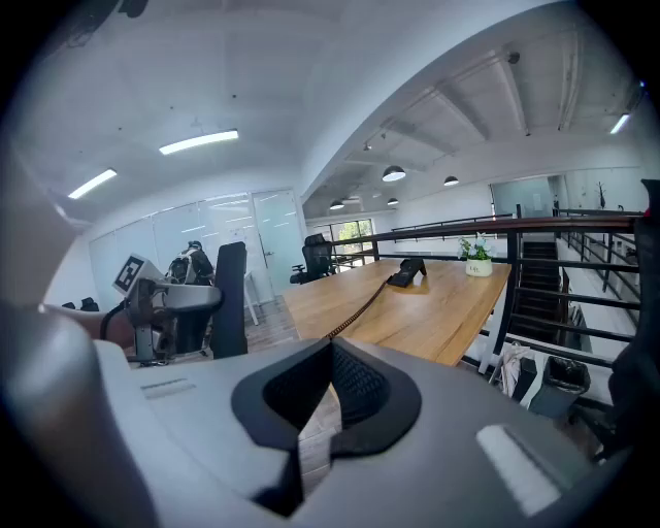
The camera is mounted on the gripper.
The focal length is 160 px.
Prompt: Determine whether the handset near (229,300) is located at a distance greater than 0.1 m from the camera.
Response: Yep.

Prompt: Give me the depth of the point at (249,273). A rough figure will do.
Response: 2.8 m.

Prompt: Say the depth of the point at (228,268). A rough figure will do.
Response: 0.2 m.

